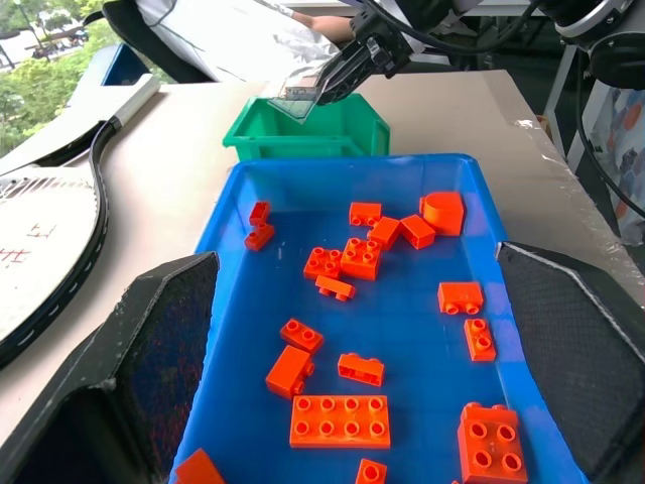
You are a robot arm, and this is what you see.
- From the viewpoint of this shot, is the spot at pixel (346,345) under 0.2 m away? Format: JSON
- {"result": false}
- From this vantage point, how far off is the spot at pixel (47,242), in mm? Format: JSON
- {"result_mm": 393}
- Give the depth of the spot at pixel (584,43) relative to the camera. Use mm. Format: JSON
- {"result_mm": 331}
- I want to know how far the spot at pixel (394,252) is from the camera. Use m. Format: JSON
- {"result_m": 0.345}
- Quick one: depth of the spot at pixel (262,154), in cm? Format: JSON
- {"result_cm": 38.2}
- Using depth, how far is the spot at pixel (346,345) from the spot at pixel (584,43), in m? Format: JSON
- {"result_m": 0.318}
